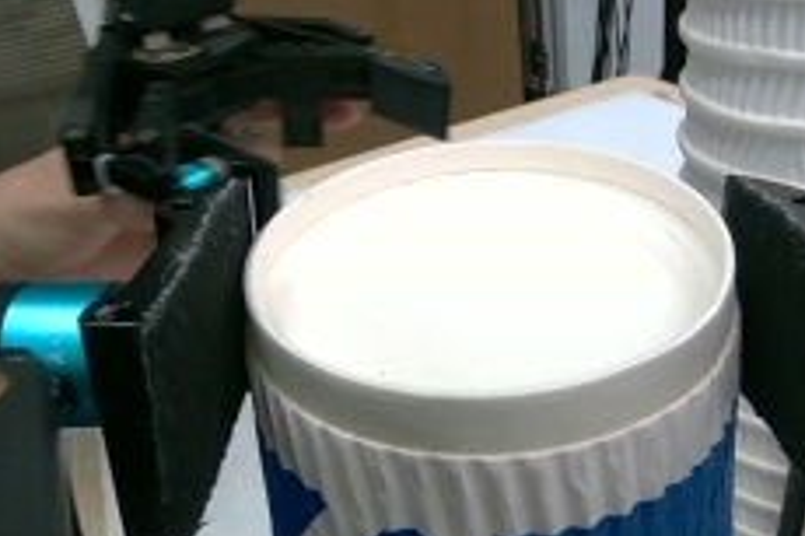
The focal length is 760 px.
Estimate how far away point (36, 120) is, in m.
2.323
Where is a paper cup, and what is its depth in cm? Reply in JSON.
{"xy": [491, 299], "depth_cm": 8.6}
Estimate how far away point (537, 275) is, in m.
0.089
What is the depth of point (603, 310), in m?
0.084
